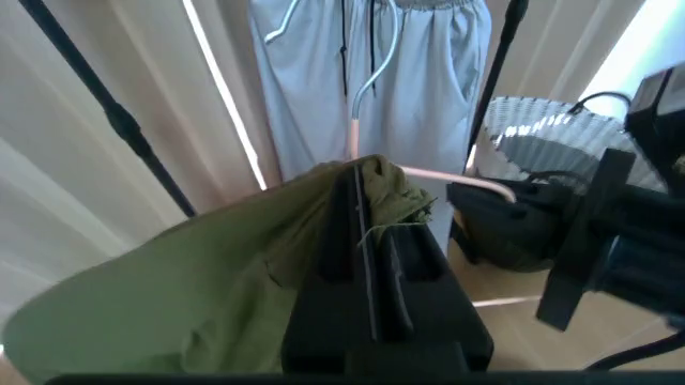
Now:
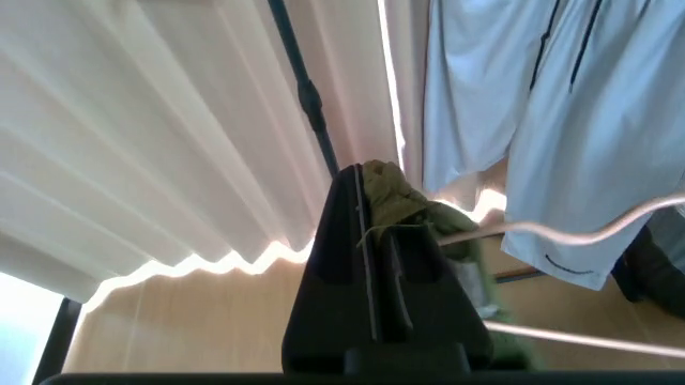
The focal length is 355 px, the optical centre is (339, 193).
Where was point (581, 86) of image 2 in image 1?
[381, 91]
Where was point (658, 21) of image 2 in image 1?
[413, 36]
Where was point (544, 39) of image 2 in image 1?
[343, 51]
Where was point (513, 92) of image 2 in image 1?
[335, 99]
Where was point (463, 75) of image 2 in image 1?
[291, 85]
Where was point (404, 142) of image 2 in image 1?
[256, 156]
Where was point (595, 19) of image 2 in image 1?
[374, 34]
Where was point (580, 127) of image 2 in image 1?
[389, 125]
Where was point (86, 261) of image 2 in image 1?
out of view
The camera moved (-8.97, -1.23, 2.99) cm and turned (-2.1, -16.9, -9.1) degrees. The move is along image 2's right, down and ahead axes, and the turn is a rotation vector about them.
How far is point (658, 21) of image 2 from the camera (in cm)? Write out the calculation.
Same point in image 1: (413, 36)
Lens distortion: small
Corrected for the turn = (413, 36) rotated by (2.1, 16.9, 9.1) degrees = (566, 23)
Shift in x = 566 − 658 = -92 px
Pixels from centre = 566 − 339 = 227 px
Depth = (focal length × move right − pixels from centre × move ahead) / shift = (355 × (-8.97) − 227 × 2.99) / (-92) = (-3184.35 − 678.73) / (-92) = -3863.08 / (-92) = 42.0 cm
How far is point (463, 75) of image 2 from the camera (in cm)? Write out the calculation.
Same point in image 1: (291, 85)
Lens distortion: small
Corrected for the turn = (291, 85) rotated by (2.1, 16.9, 9.1) degrees = (415, 71)
Shift in x = 415 − 463 = -48 px
Pixels from centre = 415 − 339 = 76 px
Depth = (focal length × move right − pixels from centre × move ahead) / shift = (355 × (-8.97) − 76 × 2.99) / (-48) = (-3184.35 − 227.24) / (-48) = -3411.59 / (-48) = 71.1 cm
